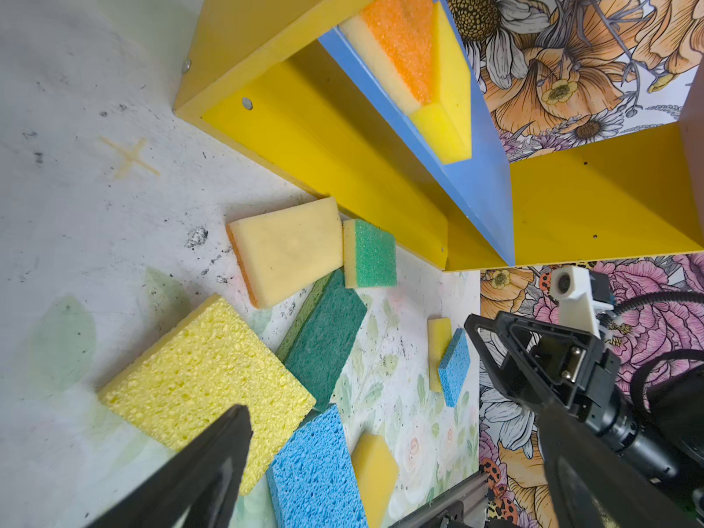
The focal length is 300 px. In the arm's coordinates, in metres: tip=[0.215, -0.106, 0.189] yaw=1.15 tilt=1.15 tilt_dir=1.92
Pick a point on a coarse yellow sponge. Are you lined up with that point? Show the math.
Coarse yellow sponge: pixel (209, 367)
Where the gripper would land if lowered vertically: (160, 379)
Offset right in the picture ~ 0.026 m
Offset up in the picture ~ 0.004 m
Picture right, in the arm's axes = (cos(yaw), sin(yaw)) = (cos(1.15), sin(1.15)) = (0.408, 0.913)
Picture up, in the arm's axes = (-sin(yaw), cos(yaw)) = (-0.913, 0.408)
Move = offset right * picture right + offset up * picture up = 0.026 * (0.408, 0.913) + 0.004 * (-0.913, 0.408) = (0.007, 0.025) m
New position = tip + move = (0.215, -0.106) + (0.007, 0.025) = (0.222, -0.081) m
Distance to move = sqrt(0.007**2 + 0.025**2) = 0.026 m
Lined up (within 0.02 m)? 0.026 >= 0.02, so no
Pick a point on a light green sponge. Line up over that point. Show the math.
Light green sponge: pixel (367, 243)
Where the gripper would land if lowered vertically: (160, 379)
Offset right in the picture ~ 0.179 m
Offset up in the picture ~ 0.116 m
Picture right, in the arm's axes = (cos(yaw), sin(yaw)) = (cos(1.15), sin(1.15)) = (0.408, 0.913)
Picture up, in the arm's axes = (-sin(yaw), cos(yaw)) = (-0.913, 0.408)
Move = offset right * picture right + offset up * picture up = 0.179 * (0.408, 0.913) + 0.116 * (-0.913, 0.408) = (-0.033, 0.211) m
New position = tip + move = (0.215, -0.106) + (-0.033, 0.211) = (0.182, 0.105) m
Distance to move = sqrt((-0.033)**2 + 0.211**2) = 0.214 m
Already lined up (within 0.02 m)? 0.214 >= 0.02, so no
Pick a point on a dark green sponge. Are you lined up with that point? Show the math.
Dark green sponge: pixel (320, 349)
Where the gripper would land if lowered vertically: (160, 379)
Offset right in the picture ~ 0.133 m
Offset up in the picture ~ 0.008 m
Picture right, in the arm's axes = (cos(yaw), sin(yaw)) = (cos(1.15), sin(1.15)) = (0.408, 0.913)
Picture up, in the arm's axes = (-sin(yaw), cos(yaw)) = (-0.913, 0.408)
Move = offset right * picture right + offset up * picture up = 0.133 * (0.408, 0.913) + 0.008 * (-0.913, 0.408) = (0.047, 0.125) m
New position = tip + move = (0.215, -0.106) + (0.047, 0.125) = (0.262, 0.019) m
Distance to move = sqrt(0.047**2 + 0.125**2) = 0.134 m
Lined up (within 0.02 m)? 0.134 >= 0.02, so no
